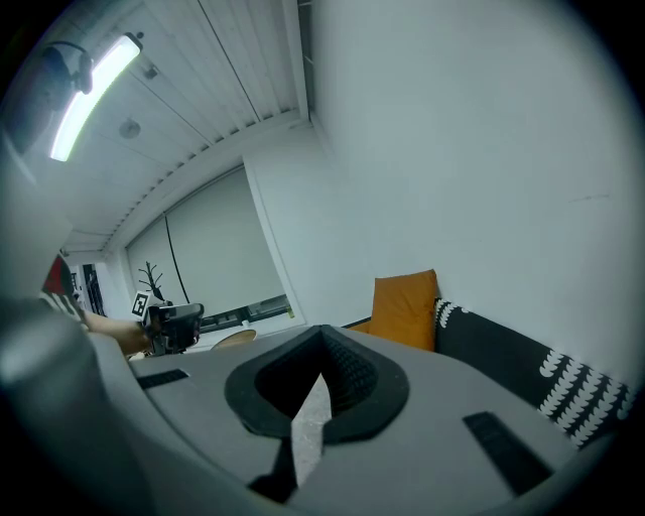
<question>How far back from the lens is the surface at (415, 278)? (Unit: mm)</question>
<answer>695</answer>
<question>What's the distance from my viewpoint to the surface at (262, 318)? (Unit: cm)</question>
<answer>187.3</answer>
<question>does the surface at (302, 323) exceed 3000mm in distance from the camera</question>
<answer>No.</answer>
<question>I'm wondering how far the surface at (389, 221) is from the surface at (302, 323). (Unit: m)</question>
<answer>1.381</answer>
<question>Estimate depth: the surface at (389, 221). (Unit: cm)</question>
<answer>90.0</answer>
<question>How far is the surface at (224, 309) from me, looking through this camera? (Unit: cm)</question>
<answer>181.6</answer>
